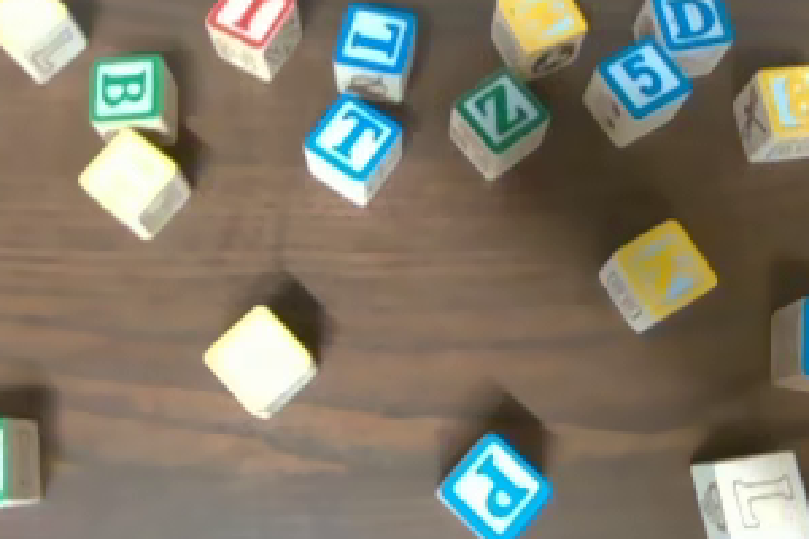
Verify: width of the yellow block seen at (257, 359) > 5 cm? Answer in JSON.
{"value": false}

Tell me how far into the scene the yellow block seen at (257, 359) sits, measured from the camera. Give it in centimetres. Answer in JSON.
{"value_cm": 32.8}

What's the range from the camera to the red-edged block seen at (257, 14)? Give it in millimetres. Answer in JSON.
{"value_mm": 377}

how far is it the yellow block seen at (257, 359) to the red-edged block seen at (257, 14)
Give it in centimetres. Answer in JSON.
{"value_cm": 14.7}

